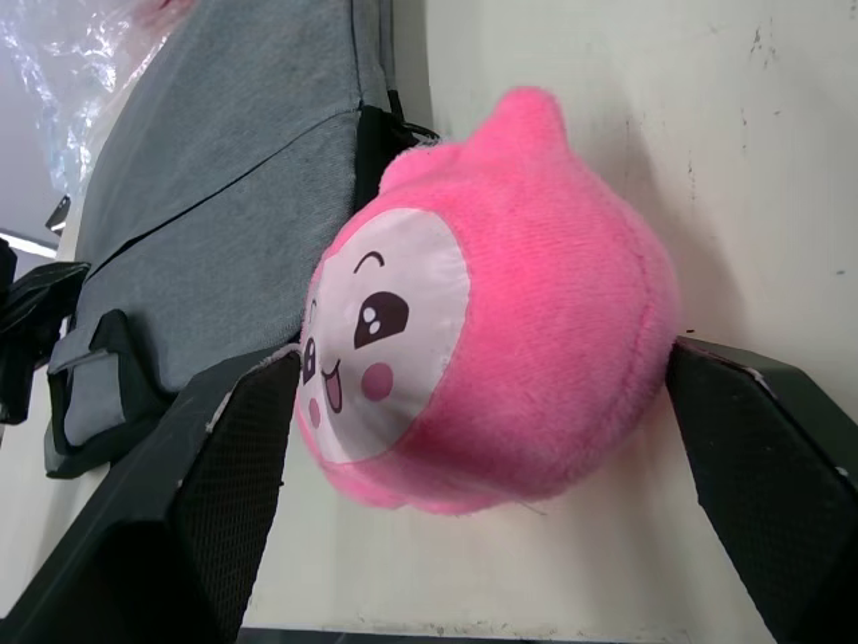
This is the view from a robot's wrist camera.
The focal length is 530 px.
Q: What width must the gripper clear to close on the round pink plush toy in centimetres?
A: 7.9cm
Q: Depth reading at the round pink plush toy in centimetres?
A: 8.3cm
